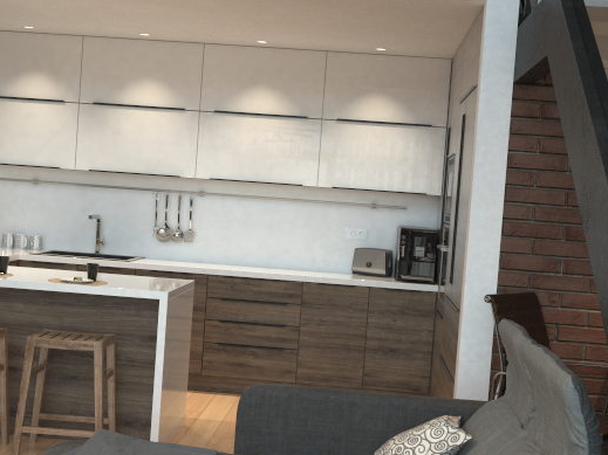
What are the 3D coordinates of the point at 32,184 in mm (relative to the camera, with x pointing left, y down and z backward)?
(2012, -321, -7688)

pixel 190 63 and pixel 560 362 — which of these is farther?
pixel 190 63

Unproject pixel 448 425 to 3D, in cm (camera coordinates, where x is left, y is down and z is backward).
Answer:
(-49, 68, -354)

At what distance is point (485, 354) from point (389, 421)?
140 centimetres

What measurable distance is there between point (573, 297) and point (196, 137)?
3.17 m

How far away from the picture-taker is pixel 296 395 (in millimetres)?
3875

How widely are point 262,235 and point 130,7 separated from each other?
2.17m

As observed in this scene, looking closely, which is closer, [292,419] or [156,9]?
[292,419]

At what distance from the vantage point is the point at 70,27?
6.97m

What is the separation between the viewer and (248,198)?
7591 mm

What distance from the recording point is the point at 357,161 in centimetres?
722

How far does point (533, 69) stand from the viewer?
457 centimetres

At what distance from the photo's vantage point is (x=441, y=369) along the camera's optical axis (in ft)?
20.2

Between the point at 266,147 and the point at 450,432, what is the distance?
158 inches

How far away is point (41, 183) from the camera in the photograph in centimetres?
764

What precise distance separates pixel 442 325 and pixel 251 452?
2661 mm

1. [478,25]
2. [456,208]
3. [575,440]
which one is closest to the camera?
[575,440]

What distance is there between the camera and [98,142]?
7326 millimetres

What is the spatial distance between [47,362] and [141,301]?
0.57 metres

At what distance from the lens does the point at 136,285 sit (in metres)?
5.42

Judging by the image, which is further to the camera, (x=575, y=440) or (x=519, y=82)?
(x=519, y=82)

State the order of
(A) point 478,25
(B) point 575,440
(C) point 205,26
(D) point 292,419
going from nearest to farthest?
(B) point 575,440 < (D) point 292,419 < (A) point 478,25 < (C) point 205,26

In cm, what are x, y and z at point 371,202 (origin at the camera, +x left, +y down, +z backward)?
(-49, -18, -754)
